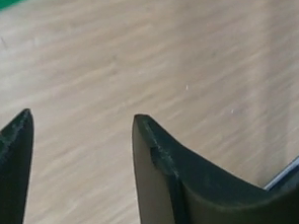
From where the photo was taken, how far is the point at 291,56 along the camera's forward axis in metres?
0.573

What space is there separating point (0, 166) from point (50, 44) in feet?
0.690

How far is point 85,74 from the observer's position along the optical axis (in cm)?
31.9

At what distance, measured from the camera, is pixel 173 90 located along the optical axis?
408 mm

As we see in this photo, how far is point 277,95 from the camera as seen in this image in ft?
1.886

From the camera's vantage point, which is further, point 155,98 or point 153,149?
point 155,98

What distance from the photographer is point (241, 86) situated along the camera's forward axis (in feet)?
1.647

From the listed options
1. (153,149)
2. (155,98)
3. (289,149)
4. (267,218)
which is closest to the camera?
(267,218)

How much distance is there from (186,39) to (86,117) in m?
0.136

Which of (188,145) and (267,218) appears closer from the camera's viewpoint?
(267,218)

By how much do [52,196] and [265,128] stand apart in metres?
0.344

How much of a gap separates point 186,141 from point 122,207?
104mm

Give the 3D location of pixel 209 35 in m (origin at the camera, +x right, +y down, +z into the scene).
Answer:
(0.062, -0.081, 0.425)

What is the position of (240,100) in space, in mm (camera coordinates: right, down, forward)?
(110, -16, 509)

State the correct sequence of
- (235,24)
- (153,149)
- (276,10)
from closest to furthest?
(153,149) < (235,24) < (276,10)

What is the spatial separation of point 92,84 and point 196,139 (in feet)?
0.569

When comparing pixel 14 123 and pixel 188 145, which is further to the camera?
pixel 188 145

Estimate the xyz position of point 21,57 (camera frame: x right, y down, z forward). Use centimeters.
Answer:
(-9.1, -3.9, 27.2)

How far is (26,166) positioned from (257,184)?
1.755ft

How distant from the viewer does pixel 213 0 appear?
0.412 m

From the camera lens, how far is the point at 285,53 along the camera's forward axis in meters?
0.558

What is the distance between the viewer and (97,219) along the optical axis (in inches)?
15.07

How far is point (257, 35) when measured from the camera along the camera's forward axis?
49.3 cm
